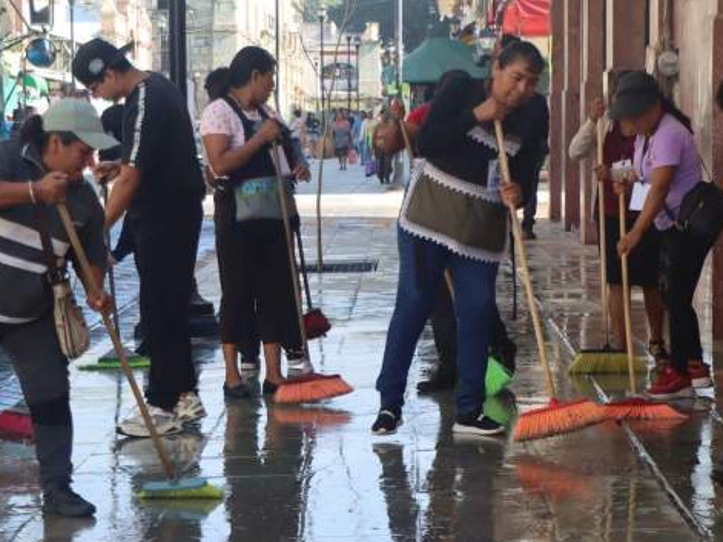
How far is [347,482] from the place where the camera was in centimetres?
800

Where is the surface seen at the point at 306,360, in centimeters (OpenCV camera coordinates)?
(-30, 48, 1072)

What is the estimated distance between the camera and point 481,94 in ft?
29.2

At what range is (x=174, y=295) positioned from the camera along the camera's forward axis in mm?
9377

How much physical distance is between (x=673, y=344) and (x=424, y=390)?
1.37 metres

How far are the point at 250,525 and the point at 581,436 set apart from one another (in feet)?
7.29

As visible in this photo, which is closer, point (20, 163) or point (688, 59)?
point (20, 163)

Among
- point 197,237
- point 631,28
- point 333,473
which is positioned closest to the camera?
point 333,473

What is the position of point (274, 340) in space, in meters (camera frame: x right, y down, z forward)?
(-0.46, 0.37, 10.47)

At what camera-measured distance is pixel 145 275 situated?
940 cm

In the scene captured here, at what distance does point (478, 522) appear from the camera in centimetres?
718

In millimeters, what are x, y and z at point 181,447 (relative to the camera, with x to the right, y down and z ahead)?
(-820, 806, 9004)

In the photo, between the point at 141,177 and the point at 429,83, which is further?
the point at 429,83

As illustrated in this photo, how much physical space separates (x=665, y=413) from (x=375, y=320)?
5234 mm

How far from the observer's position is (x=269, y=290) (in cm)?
1048

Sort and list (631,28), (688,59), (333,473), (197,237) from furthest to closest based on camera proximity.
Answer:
(631,28)
(688,59)
(197,237)
(333,473)

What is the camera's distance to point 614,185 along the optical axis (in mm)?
10779

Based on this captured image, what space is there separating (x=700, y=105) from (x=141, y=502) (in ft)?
21.6

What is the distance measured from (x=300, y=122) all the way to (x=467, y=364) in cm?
369

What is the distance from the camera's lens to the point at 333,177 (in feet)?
168

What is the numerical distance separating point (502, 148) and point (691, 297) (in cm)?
180

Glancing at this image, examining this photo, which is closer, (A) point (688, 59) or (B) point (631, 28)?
(A) point (688, 59)

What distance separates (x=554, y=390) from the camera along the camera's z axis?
9873 mm
